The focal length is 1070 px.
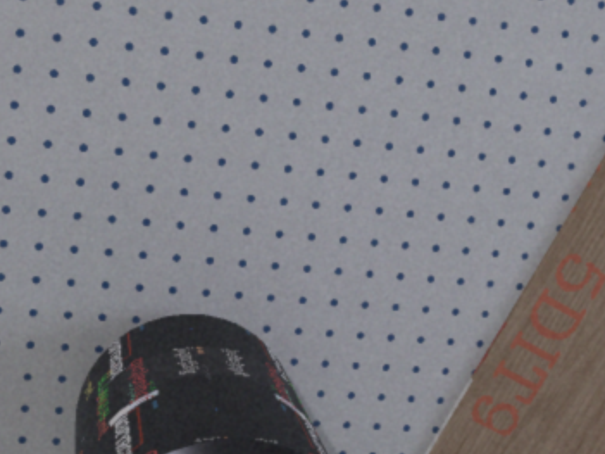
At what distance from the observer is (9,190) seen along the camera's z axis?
1.113 feet

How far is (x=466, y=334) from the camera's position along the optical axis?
38.2cm

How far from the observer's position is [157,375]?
1.001 feet

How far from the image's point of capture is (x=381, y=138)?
360 millimetres

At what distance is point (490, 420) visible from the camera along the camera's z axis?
15.31 inches

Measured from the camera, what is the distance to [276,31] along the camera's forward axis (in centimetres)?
34.5

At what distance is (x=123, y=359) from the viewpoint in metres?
0.331

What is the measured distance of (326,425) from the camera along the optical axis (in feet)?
1.244
